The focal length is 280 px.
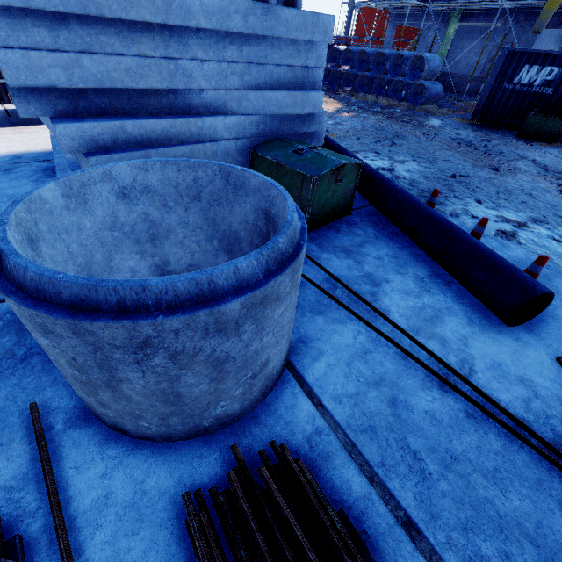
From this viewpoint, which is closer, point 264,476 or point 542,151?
point 264,476

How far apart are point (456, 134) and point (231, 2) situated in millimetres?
8860

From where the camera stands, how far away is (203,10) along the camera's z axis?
3.19 meters

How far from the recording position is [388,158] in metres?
6.98

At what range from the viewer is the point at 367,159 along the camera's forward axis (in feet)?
22.4

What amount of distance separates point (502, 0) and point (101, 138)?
19.4 metres

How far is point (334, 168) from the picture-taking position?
358cm

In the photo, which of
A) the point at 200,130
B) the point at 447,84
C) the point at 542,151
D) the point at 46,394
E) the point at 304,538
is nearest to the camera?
the point at 304,538

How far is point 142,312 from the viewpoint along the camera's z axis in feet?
3.69

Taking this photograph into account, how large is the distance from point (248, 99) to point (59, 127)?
2.37m

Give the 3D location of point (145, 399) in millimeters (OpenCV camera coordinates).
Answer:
(-706, 619, 1463)

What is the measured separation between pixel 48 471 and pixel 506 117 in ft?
53.5

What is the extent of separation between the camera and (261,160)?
4055 millimetres

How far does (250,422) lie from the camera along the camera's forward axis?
1.95 meters

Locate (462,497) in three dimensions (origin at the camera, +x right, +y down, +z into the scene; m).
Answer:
(1.10, 1.32, 1.71)

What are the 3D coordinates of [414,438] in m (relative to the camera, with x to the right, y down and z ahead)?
(0.92, 1.10, 1.95)

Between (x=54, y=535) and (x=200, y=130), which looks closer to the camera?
(x=54, y=535)

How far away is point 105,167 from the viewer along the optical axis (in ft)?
6.54

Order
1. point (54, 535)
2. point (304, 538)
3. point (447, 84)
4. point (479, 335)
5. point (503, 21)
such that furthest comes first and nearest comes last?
point (447, 84) > point (503, 21) > point (479, 335) > point (54, 535) > point (304, 538)

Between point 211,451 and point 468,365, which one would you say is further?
point 468,365

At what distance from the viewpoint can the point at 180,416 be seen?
162cm

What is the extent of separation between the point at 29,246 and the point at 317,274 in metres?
2.51

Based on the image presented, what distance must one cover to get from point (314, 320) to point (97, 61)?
11.7ft
